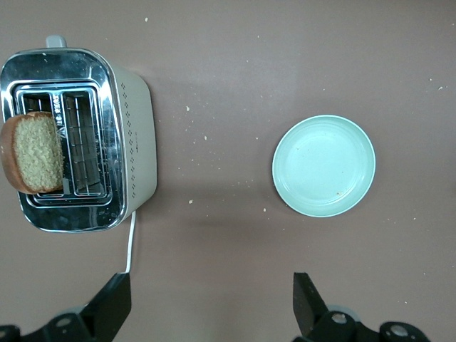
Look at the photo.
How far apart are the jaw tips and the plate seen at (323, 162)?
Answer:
42.9 centimeters
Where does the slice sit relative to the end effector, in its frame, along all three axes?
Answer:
left: 23.9 centimeters / up: 7.9 centimeters / forward: 18.5 centimeters
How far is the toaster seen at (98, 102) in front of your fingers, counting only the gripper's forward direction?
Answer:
20.2 centimeters
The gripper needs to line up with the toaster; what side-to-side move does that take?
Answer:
left: 16.0 centimeters
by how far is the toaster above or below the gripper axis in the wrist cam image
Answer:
up: 13.7 centimeters
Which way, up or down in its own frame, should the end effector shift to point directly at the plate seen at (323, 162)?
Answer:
up
